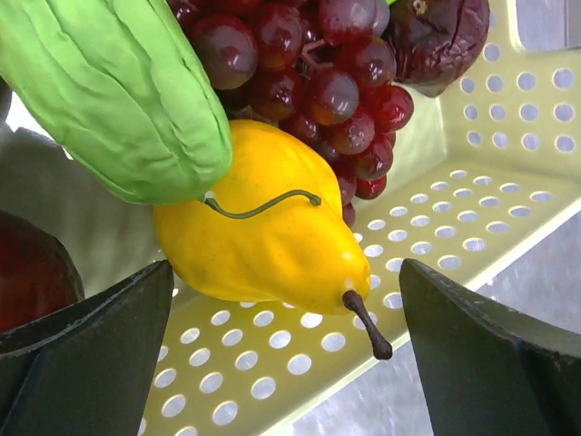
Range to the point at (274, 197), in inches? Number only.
4.9
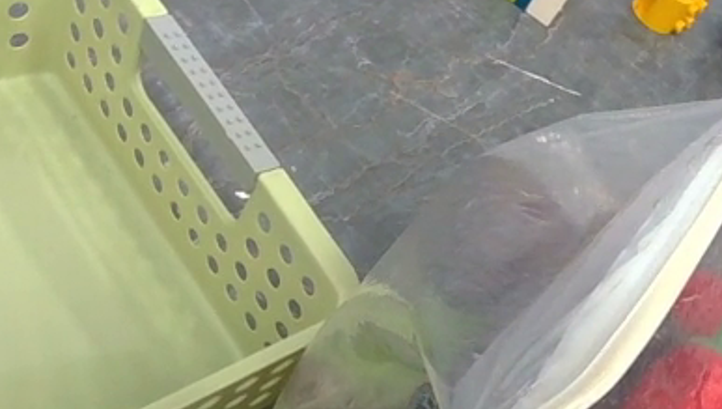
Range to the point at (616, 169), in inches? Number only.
8.8
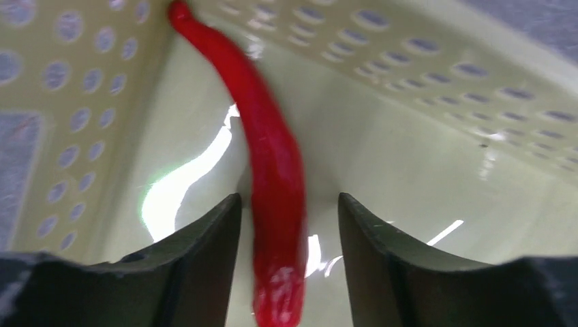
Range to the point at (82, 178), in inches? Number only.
5.0
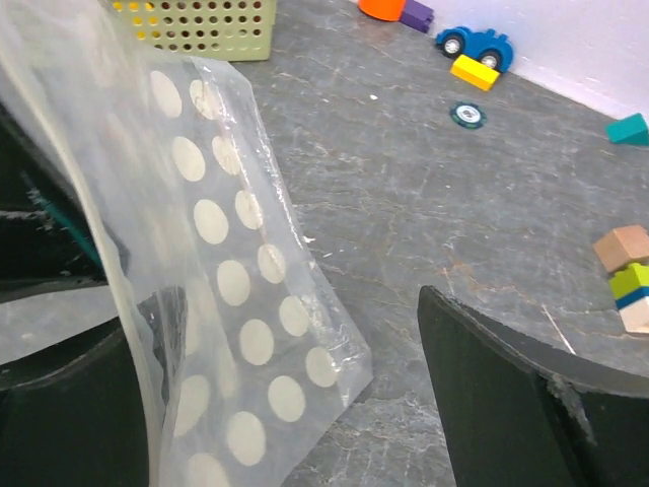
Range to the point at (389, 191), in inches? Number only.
16.7
